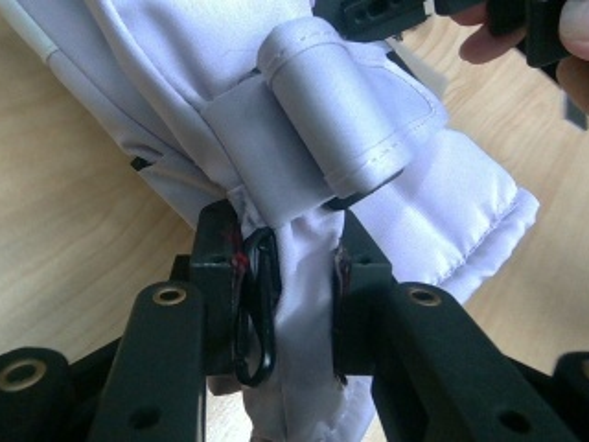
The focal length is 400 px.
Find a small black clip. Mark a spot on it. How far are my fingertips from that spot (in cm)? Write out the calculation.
Where the fingertips would meet: pixel (269, 247), depth ≈ 11.4 cm
Small black clip: pixel (258, 290), depth ≈ 8.6 cm
Ahead = object depth - fingertip depth = 8.6 - 11.4 = -2.8 cm
Right of the fingertips ≈ -0.5 cm
Down from the fingertips ≈ 0.7 cm
Total distance = sqrt(ahead^2 + right^2 + down^2) = sqrt((-2.8)^2 + (-0.5)^2 + 0.7^2) = 2.9 cm
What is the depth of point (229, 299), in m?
0.079
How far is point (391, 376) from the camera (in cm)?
7.2
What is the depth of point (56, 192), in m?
0.177
